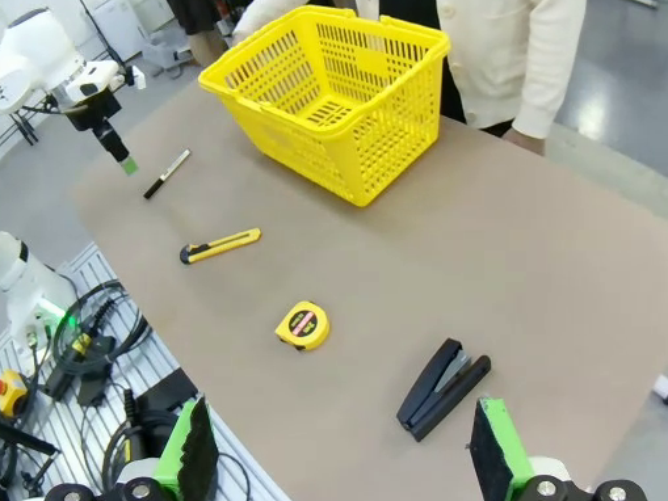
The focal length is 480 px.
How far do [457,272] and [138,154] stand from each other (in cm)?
78.3

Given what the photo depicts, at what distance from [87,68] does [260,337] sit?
0.514m

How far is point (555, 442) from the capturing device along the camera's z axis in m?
0.447

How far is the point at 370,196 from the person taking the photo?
700mm

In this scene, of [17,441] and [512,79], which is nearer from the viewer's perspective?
[17,441]

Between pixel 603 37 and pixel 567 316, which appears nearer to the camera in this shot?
pixel 567 316

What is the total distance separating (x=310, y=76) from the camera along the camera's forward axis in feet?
2.882

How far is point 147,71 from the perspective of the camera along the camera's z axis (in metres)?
3.616

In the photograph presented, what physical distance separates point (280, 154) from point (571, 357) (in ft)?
1.775

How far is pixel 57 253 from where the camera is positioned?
8.192 ft

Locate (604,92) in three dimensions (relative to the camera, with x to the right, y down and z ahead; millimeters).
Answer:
(1340, -793, 2014)

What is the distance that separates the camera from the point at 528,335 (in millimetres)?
530

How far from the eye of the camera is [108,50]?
12.515 feet

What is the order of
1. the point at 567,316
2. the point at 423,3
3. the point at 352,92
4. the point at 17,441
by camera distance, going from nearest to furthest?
the point at 567,316 < the point at 17,441 < the point at 423,3 < the point at 352,92

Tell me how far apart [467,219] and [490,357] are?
208 millimetres

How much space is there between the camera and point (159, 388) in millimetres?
789

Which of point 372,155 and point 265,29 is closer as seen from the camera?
point 372,155

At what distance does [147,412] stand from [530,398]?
0.622m

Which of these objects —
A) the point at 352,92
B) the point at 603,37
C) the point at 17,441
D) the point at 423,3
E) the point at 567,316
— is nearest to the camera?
the point at 567,316

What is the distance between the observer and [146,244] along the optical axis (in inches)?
32.34

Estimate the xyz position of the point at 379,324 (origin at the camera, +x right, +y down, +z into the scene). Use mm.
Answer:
(58, 94, 597)

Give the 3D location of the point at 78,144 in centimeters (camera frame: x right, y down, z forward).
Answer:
(-197.0, -82.2, 324.9)

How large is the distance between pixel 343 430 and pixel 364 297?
182 millimetres
